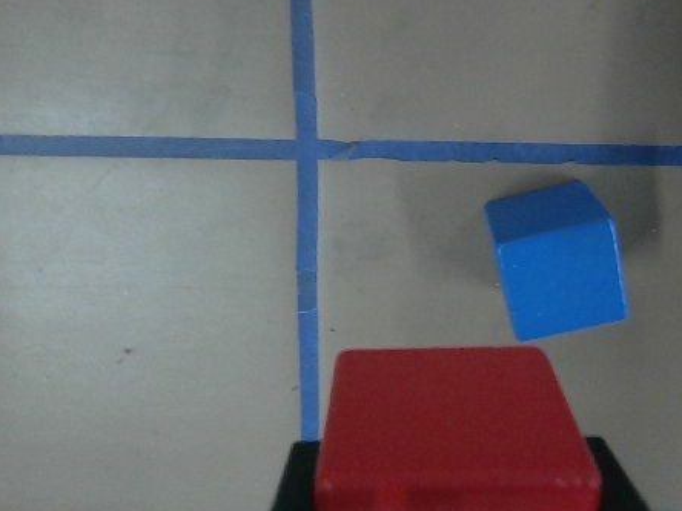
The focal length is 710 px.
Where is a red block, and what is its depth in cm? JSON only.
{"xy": [460, 481], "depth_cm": 12.4}
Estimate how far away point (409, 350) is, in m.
0.17
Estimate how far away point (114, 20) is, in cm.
30.6
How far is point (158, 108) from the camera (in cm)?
32.0
